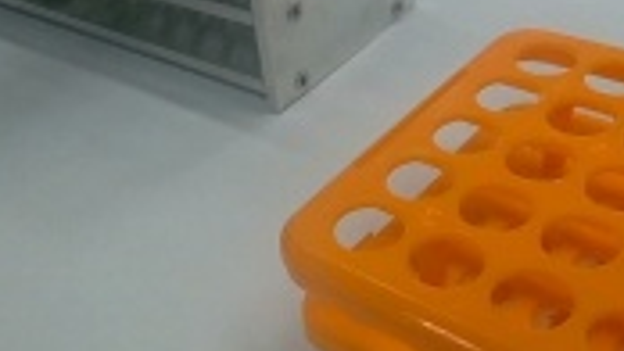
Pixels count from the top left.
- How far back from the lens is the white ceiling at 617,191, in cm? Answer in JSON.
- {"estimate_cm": null}
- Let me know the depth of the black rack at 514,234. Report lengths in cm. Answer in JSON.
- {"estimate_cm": null}
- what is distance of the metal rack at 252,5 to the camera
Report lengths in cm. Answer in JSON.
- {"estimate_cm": 30.2}
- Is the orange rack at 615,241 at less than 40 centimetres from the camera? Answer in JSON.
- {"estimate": true}
